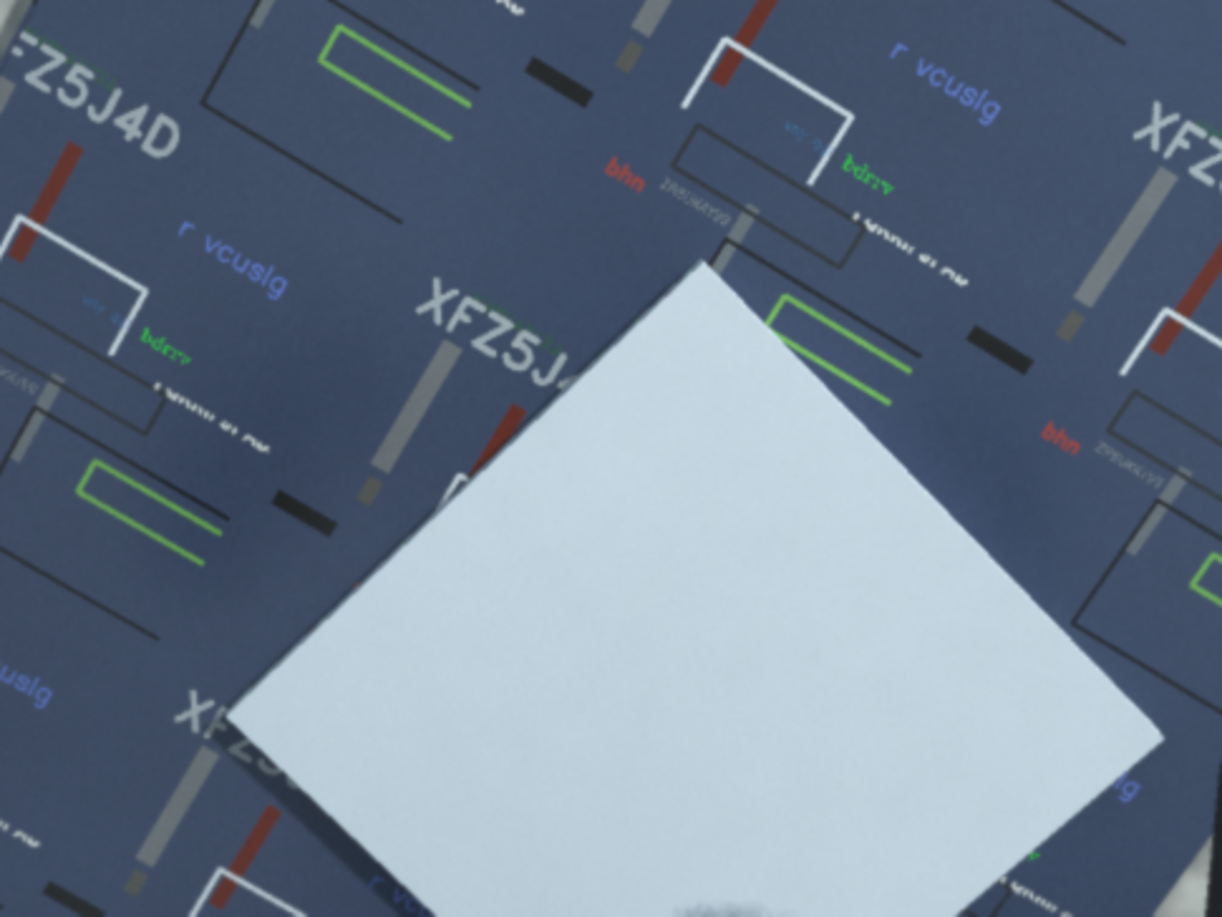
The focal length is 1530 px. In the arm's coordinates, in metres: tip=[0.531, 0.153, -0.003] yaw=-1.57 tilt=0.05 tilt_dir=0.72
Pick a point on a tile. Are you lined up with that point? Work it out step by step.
Tile: at (694, 663)
Going straight down, the gripper lands at: (586, 666)
Error right in the picture: about 0.011 m
Error up in the picture: about 0.000 m
Picture right, in the arm's axes = (cos(yaw), sin(yaw)) = (cos(-1.57), sin(-1.57)) = (0.001, -1.000)
Picture up, in the arm's axes = (-sin(yaw), cos(yaw)) = (1.000, 0.001)
Move = error right * picture right + error up * picture up = 0.011 * (0.001, -1.000) + 0.000 * (1.000, 0.001) = (0.000, -0.011) m
Goal = tip + move = (0.531, 0.153) + (0.000, -0.011) = (0.531, 0.142) m
Distance to move = sqrt(0.000^2 + (-0.011)^2) = 0.011 m
Lined up (within 0.02 m)? 0.011 < 0.02, so yes
